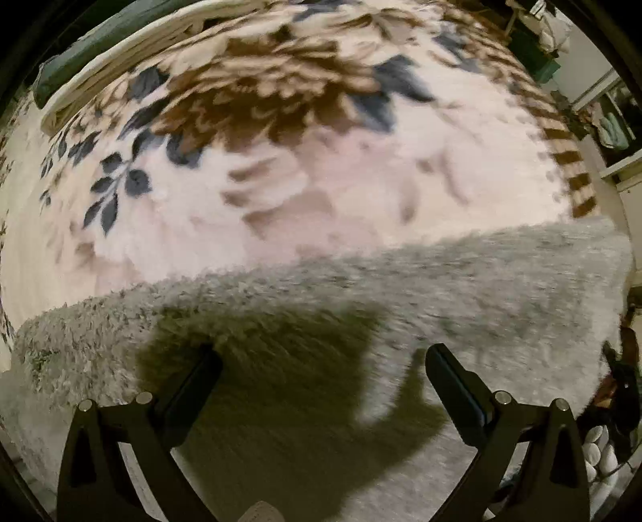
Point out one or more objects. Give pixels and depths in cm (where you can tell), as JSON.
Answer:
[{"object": "floral blanket", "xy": [280, 161], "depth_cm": 15.2}, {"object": "fuzzy grey pants", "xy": [401, 297]}]

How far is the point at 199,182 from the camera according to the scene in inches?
5.79

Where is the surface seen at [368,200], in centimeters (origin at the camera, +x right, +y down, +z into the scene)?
(2.9, -4.6, 15.2)

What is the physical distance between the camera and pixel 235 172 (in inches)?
5.89

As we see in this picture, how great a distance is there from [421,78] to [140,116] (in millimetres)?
280

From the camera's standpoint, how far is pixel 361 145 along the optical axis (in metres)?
0.157

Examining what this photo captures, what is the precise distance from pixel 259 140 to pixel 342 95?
0.079m

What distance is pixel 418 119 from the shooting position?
0.540 feet

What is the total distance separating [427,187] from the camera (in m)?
0.156

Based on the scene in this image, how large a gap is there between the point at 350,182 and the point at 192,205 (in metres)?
0.108

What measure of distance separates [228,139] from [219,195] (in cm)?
4.7

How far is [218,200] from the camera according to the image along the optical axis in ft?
0.481

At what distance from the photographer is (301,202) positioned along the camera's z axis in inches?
5.89

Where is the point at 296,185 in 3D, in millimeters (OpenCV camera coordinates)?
(-18, -56, 151)

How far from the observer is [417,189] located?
0.510 ft
